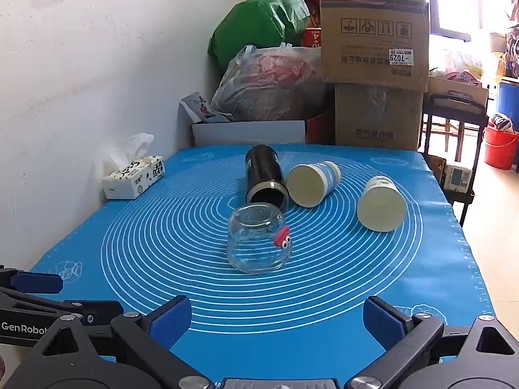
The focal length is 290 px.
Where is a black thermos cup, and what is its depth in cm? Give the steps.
Position in the image: (264, 176)
Edges: (246, 179), (282, 178)
Apparent size = sqrt((282 - 246)^2 + (179 - 178)^2) = 36 px
Physical size: about 5.7 cm
Depth = focal length * physical size / apparent size = 290 * 5.7 / 36 = 45.9 cm
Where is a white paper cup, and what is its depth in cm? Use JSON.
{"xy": [381, 206], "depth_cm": 38.2}
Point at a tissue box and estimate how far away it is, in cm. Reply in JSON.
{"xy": [125, 184], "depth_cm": 53.4}
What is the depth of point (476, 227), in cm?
116.4
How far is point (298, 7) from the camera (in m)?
0.867
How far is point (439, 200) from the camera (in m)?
0.468
